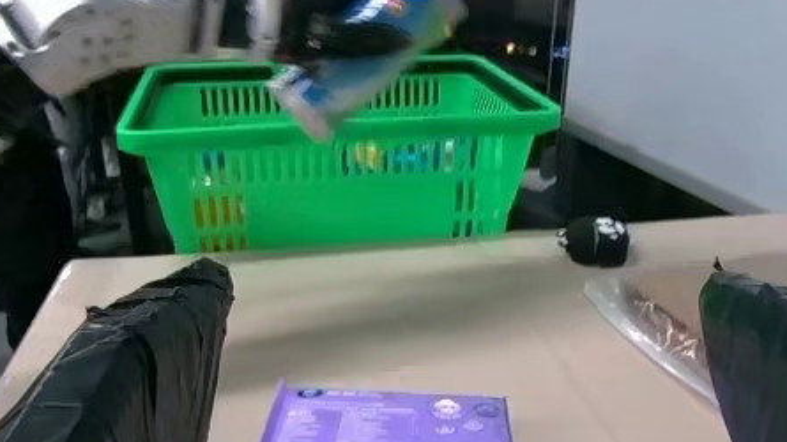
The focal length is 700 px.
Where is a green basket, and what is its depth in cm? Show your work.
Position in the image: (225, 191)
Edges: (147, 160), (530, 142)
Size in the image = √((530 − 147)² + (160 − 142)²) = 383 px
Physical size ≈ 34.3 cm
Depth = focal length × physical size ÷ size in the image = 700 × 34.3 ÷ 383 = 62.7 cm
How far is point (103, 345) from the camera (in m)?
0.071
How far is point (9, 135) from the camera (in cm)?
36.8
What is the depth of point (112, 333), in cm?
7.4
